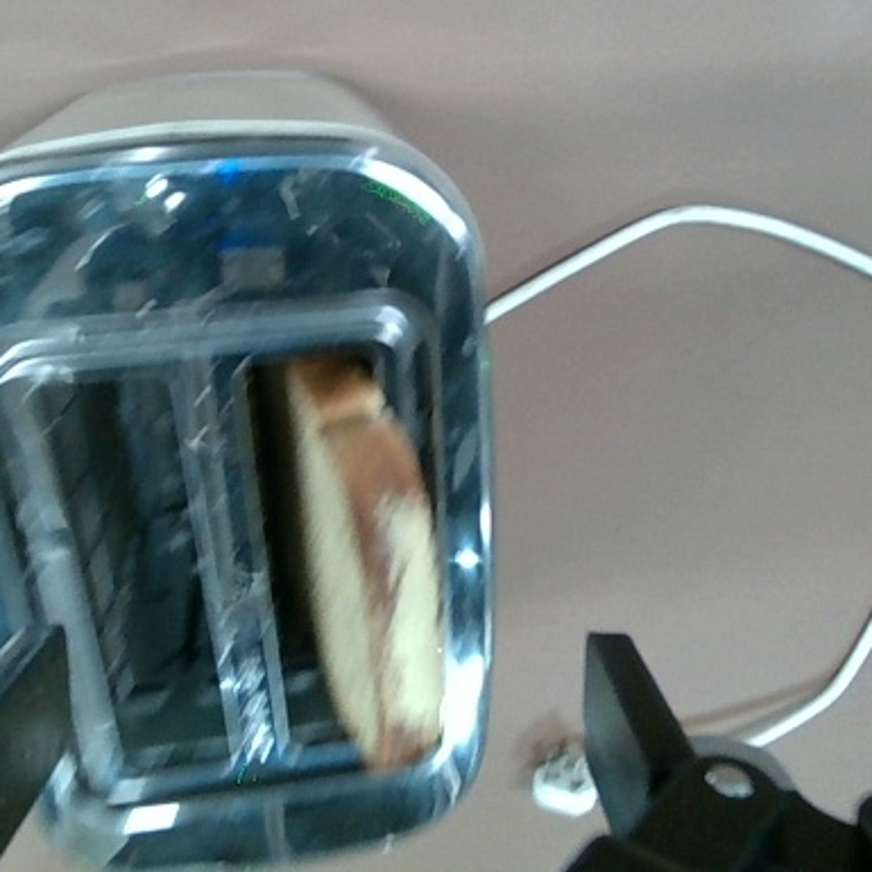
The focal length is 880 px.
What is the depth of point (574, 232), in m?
0.42
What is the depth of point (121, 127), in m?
0.21
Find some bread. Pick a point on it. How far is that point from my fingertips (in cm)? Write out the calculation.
Where the fingertips would meet: at (335, 651), depth ~ 16.4 cm
Bread: at (368, 590), depth ~ 20.8 cm
Ahead = object depth - fingertip depth = 20.8 - 16.4 = 4.4 cm
Right of the fingertips ~ 0.5 cm
Down from the fingertips ~ 0.1 cm
Total distance = sqrt(ahead**2 + right**2 + down**2) = sqrt(4.4**2 + 0.5**2 + 0.1**2) = 4.4 cm
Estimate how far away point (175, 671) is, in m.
0.30
